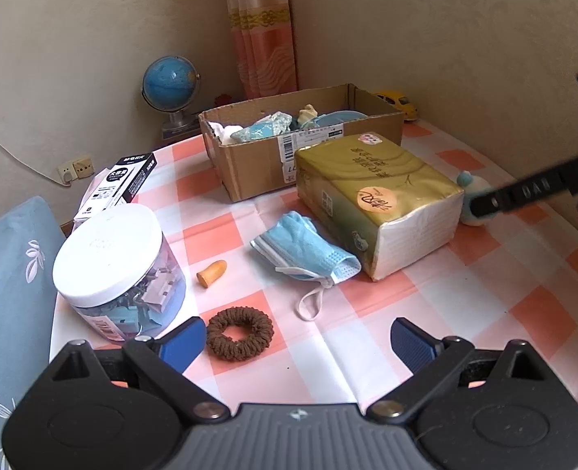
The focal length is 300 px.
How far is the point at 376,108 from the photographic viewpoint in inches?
14.59

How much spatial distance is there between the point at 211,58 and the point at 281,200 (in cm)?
105.6

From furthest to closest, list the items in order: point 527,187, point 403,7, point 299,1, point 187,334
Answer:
point 299,1 > point 403,7 > point 527,187 > point 187,334

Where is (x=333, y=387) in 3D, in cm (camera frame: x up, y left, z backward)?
(-9.5, -2.8, -17.2)

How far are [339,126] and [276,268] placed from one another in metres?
0.171

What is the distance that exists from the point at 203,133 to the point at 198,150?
0.076 metres

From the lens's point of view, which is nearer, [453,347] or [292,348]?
[453,347]

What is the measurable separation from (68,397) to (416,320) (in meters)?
0.209

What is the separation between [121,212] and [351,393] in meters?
0.219

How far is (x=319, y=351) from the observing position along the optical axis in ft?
0.629

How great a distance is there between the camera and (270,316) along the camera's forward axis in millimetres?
218

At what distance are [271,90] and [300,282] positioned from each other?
0.775 m

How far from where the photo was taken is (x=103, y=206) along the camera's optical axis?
1.074ft

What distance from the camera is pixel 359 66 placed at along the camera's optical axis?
22.68 inches

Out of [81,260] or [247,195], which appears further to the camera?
[247,195]

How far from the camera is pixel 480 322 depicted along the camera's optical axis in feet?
0.614

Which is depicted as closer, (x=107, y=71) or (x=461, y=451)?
(x=461, y=451)

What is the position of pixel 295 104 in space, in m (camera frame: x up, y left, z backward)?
(0.185, -0.008, -0.402)

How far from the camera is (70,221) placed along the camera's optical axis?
117.6 cm

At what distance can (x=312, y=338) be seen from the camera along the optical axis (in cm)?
20.0

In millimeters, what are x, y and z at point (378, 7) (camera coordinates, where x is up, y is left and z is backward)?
(433, -163, -435)

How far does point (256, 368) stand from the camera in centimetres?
18.8

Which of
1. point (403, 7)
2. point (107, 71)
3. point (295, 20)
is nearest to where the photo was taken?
point (403, 7)
